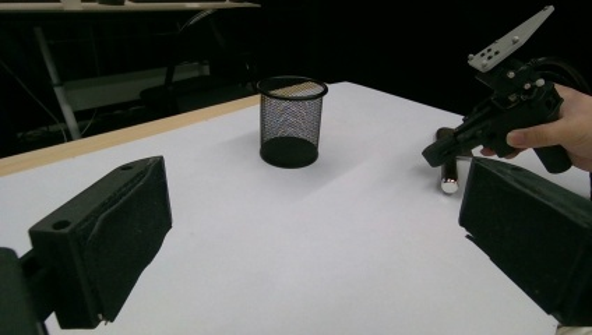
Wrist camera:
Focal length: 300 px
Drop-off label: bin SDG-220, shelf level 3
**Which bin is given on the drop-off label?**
Bin SDG-220

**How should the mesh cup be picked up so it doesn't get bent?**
Grip it gently around the sides without squeezing hard, since thin mesh can dent.

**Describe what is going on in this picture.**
A person's hand holds a black gripper-like device over a dark object with a shiny end on a white tabletop, with a black mesh cup standing nearby.

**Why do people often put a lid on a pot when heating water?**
A lid keeps heat and steam in, so the water boils sooner.

**Looking at this photo, what's the depth of point [333, 124] (centimetres)? Leave out the unit.**
53.1

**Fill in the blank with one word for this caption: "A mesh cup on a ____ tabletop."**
White

**The point at pixel [448, 183] vs point [211, 311], which is nearer the lens?**
point [211, 311]

